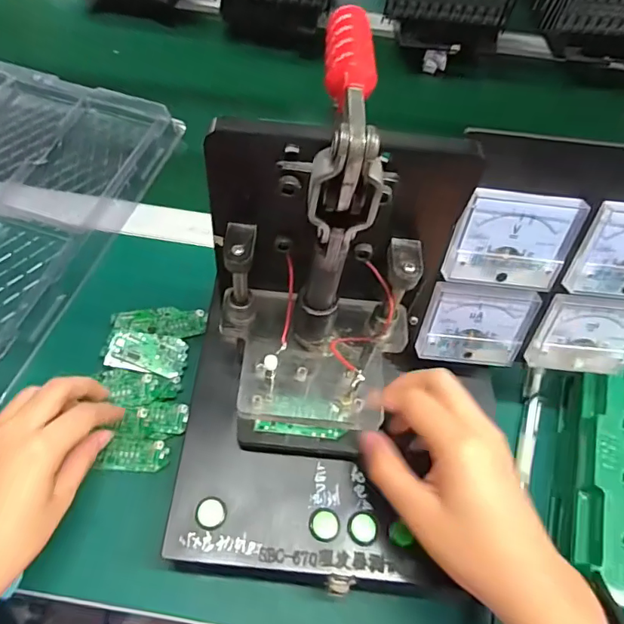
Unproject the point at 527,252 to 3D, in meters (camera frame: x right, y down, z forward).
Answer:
(0.128, -0.036, 0.292)

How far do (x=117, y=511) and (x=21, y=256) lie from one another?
0.829ft

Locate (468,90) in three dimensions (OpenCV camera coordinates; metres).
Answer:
(0.223, -0.320, 0.688)

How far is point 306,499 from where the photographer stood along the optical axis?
1.000 feet

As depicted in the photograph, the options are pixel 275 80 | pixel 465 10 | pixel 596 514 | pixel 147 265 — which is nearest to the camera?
pixel 596 514

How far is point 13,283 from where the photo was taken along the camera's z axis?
41.2cm

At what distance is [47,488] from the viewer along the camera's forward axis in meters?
0.271

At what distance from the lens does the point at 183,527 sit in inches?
11.31

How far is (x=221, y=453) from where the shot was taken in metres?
0.312

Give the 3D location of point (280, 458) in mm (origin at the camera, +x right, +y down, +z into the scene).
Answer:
(-22, 95, 315)

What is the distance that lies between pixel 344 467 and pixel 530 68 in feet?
2.183

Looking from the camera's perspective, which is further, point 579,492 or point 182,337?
point 182,337

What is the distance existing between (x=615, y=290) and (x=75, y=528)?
0.382 meters

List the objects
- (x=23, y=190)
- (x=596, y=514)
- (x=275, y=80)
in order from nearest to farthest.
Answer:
(x=596, y=514), (x=23, y=190), (x=275, y=80)

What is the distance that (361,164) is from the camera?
0.164 m

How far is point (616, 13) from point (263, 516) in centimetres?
79.9

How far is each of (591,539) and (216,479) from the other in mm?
244

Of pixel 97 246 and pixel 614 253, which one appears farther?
pixel 97 246

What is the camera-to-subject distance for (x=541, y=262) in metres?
0.290

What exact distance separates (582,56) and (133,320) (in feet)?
2.339

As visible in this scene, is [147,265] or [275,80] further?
[275,80]

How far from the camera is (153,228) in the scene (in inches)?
19.14

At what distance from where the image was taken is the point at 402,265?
243 mm
